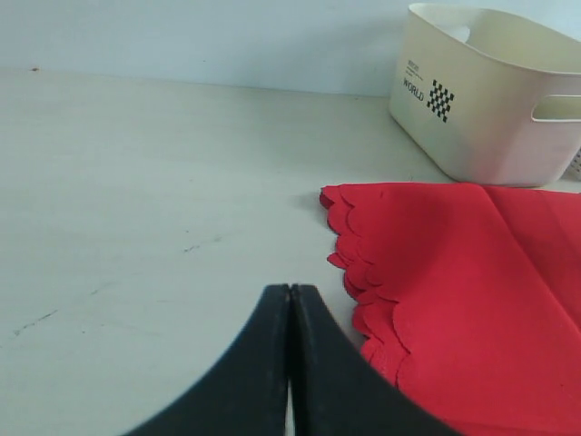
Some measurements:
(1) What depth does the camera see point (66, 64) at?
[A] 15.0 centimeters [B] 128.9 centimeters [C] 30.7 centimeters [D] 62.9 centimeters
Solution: [D]
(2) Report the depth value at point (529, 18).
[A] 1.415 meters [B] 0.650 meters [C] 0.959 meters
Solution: [B]
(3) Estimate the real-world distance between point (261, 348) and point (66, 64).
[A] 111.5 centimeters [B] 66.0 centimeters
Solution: [B]
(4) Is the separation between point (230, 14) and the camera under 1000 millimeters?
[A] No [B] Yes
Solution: [B]
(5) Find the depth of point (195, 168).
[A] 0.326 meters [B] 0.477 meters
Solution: [B]
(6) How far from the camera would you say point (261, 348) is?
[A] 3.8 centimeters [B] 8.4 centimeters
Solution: [B]
